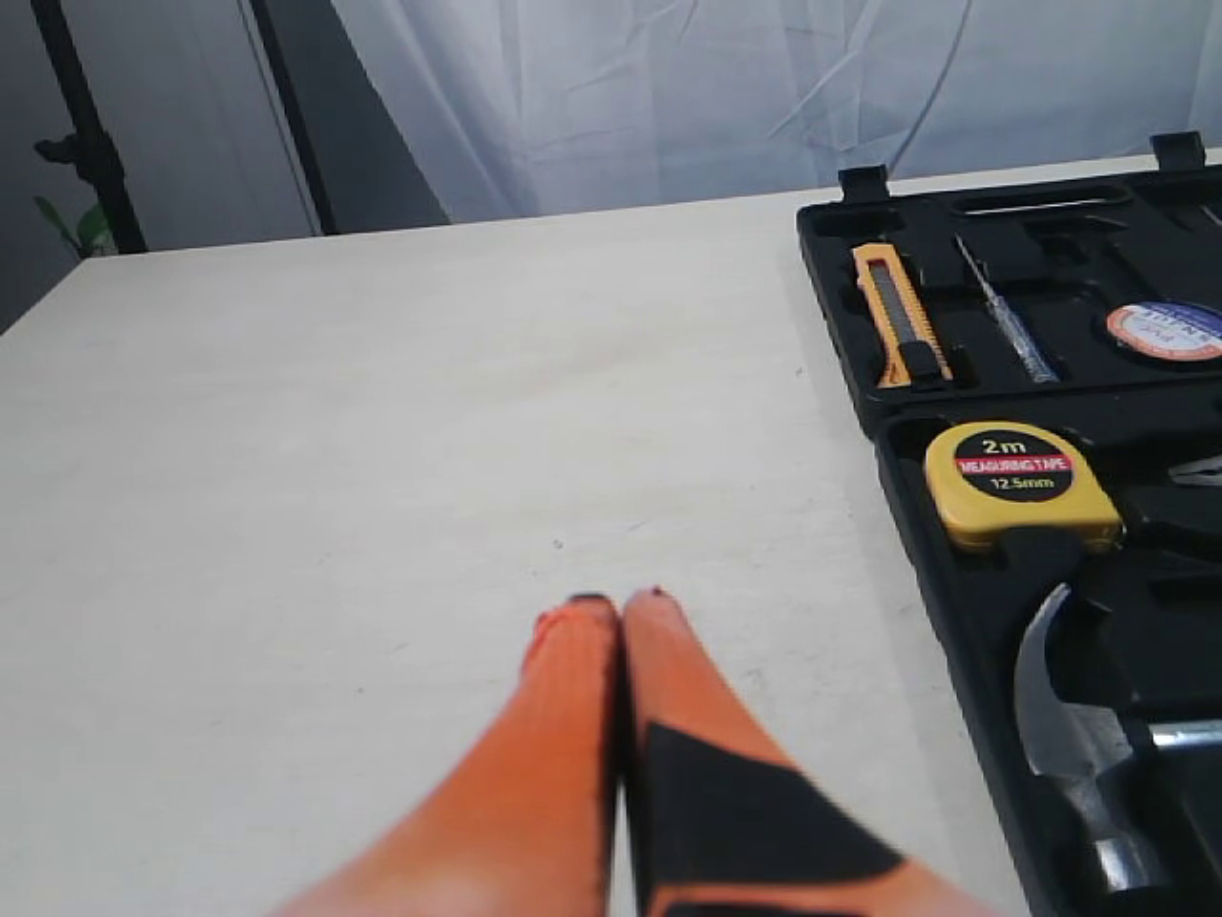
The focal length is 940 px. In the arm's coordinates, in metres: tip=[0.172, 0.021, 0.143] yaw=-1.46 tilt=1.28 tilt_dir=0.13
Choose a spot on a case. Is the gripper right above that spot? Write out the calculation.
Case: pixel (852, 327)
Going straight down, the gripper lands: below the picture
Offset right in the picture ≈ 0.116 m
Offset up in the picture ≈ 0.349 m
Picture right, in the arm's axes = (cos(yaw), sin(yaw)) = (cos(-1.46), sin(-1.46)) = (0.111, -0.994)
Picture up, in the arm's axes = (-sin(yaw), cos(yaw)) = (0.994, 0.111)
Move = offset right × picture right + offset up × picture up = 0.116 × (0.111, -0.994) + 0.349 × (0.994, 0.111) = (0.360, -0.077) m
Goal = tip + move = (0.172, 0.021) + (0.360, -0.077) = (0.532, -0.056) m
Distance to move = √(0.360² + (-0.077)²) = 0.368 m
Lined up (within 0.02 m)? 0.368 ≥ 0.02, so no
